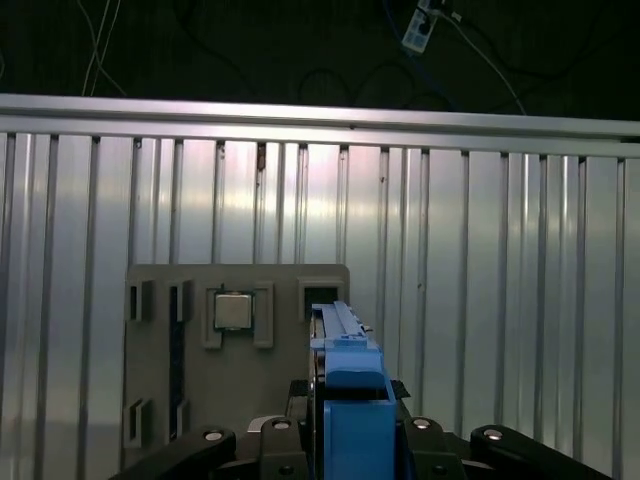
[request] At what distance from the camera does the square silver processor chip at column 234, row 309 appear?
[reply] Roughly 357 mm from the viewpoint.
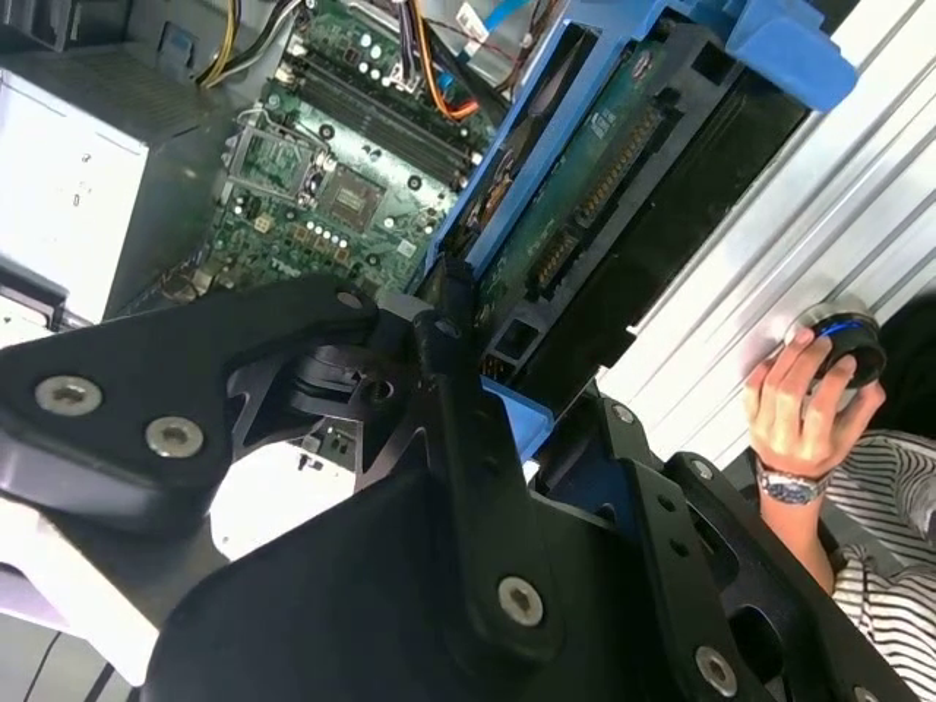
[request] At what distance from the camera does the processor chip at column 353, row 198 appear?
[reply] Roughly 458 mm from the viewpoint.
